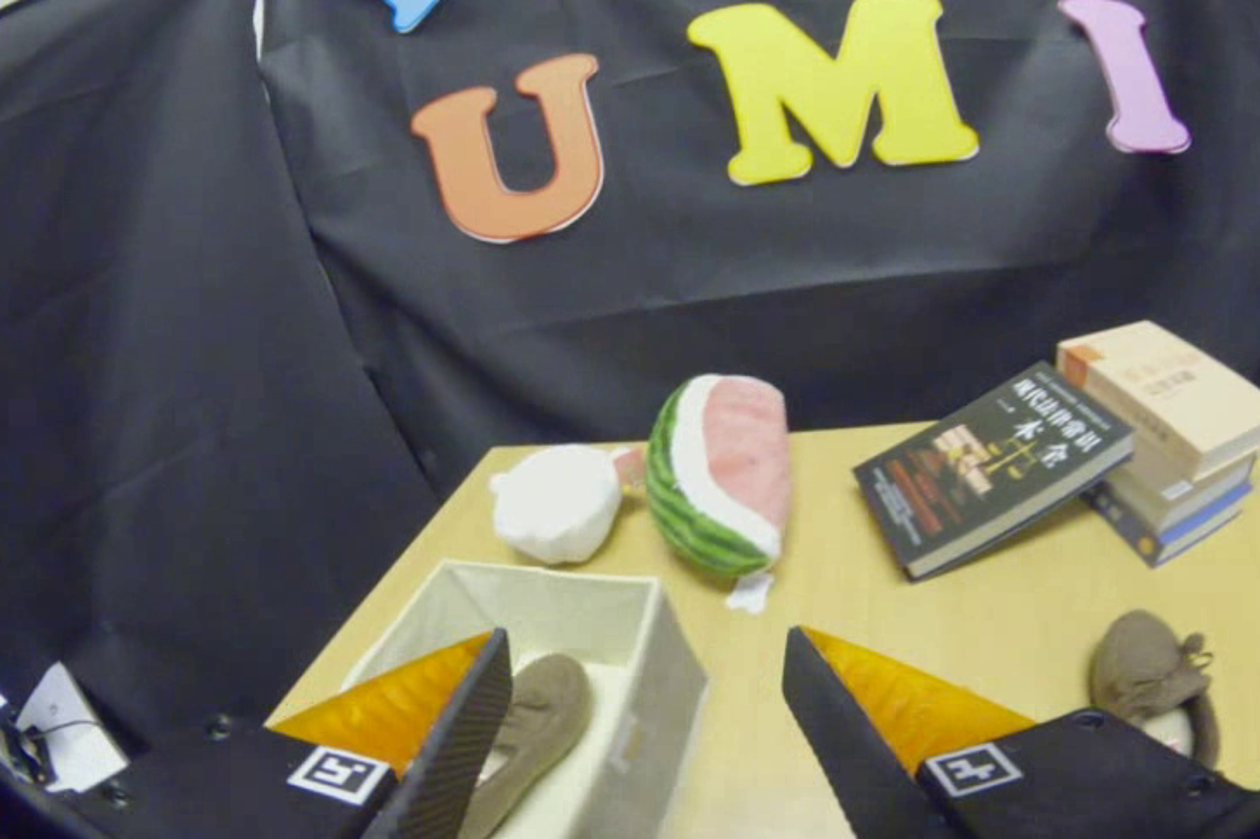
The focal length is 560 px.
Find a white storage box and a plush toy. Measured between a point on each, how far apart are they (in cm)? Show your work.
White storage box: pixel (458, 607), depth ≈ 42.9 cm
Plush toy: pixel (720, 465), depth ≈ 52.6 cm
Difference in the image plane ≈ 26.8 cm
Depth difference = 52.6 − 42.9 = 9.7 cm
Distance = √(difference in the image plane² + depth difference²) = √(26.8² + 9.7²) = 28.5 cm
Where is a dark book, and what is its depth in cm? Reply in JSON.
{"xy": [1013, 456], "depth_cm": 47.0}
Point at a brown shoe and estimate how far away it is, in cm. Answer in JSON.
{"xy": [550, 708], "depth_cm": 38.5}
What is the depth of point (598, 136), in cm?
71.6
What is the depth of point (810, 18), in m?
0.562
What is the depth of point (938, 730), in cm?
8.1
